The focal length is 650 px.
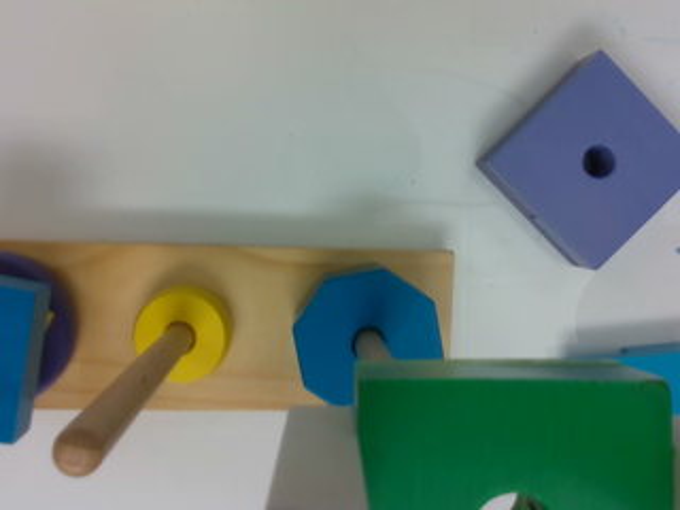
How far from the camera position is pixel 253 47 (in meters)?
0.345

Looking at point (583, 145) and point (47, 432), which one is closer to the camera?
point (583, 145)

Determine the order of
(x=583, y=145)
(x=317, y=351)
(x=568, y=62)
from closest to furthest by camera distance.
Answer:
1. (x=317, y=351)
2. (x=583, y=145)
3. (x=568, y=62)

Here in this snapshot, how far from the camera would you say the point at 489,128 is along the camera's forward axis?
0.355 metres

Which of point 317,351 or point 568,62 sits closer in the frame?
point 317,351

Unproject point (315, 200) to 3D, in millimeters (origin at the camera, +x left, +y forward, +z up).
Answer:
(14, 354, 29)

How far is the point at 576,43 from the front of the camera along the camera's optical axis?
1.157 feet

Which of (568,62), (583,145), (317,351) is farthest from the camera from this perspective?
(568,62)

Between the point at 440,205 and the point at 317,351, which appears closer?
the point at 317,351

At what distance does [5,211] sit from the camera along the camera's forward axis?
0.347m

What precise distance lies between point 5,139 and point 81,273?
84mm

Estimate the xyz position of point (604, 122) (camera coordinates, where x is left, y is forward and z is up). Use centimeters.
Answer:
(-13.3, 33.1, 6.7)

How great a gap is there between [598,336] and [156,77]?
0.279 meters

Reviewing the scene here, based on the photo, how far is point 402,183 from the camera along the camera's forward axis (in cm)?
35.5

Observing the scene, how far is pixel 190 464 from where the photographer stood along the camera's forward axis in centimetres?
36.2

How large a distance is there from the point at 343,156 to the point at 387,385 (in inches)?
10.16

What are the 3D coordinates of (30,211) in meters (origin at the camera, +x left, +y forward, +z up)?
(0.164, 0.347, 0.023)

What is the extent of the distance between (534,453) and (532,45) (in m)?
0.295

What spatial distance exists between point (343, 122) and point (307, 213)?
0.173ft

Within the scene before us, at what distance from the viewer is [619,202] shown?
335 mm

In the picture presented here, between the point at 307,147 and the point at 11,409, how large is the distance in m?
0.187

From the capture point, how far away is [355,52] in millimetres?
348

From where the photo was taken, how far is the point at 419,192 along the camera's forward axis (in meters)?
0.356
